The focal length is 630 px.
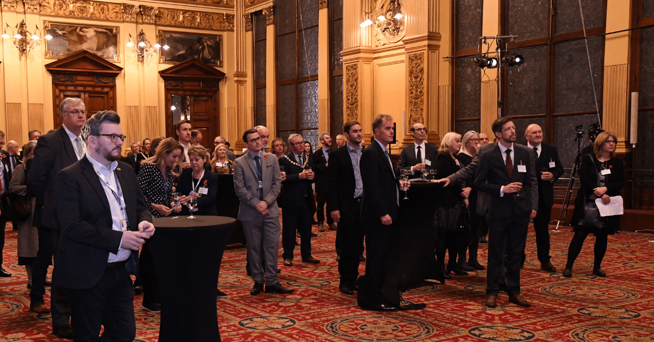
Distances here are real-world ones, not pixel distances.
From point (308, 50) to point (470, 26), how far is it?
17.9ft

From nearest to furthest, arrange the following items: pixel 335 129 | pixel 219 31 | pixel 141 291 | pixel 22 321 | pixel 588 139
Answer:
pixel 22 321 → pixel 141 291 → pixel 588 139 → pixel 335 129 → pixel 219 31

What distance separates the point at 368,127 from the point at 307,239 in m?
6.90

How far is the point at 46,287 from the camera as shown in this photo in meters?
6.20

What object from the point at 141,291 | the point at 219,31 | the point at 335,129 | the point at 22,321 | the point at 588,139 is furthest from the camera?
the point at 219,31

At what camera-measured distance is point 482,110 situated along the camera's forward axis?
461 inches

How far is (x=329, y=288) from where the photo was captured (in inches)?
239

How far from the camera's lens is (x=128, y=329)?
3096mm

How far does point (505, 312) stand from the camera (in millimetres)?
5074

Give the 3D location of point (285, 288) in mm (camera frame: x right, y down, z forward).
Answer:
(-395, 1128, 6008)

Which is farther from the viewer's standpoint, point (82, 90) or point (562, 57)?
point (82, 90)

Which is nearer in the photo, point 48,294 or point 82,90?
point 48,294

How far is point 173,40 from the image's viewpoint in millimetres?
18359

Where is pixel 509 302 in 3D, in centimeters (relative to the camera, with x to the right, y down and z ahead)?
(157, 114, 540)

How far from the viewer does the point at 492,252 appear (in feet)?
17.5

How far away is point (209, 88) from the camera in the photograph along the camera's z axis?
19.0 meters

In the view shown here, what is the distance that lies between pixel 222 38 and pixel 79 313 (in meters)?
17.0

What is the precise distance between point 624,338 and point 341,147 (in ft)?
9.43

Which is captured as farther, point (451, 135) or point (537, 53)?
point (537, 53)

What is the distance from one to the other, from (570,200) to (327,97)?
689cm

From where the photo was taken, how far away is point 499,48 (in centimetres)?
1091

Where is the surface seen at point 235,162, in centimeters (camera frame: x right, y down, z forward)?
(-86, -8, 582)

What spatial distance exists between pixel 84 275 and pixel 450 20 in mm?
10587
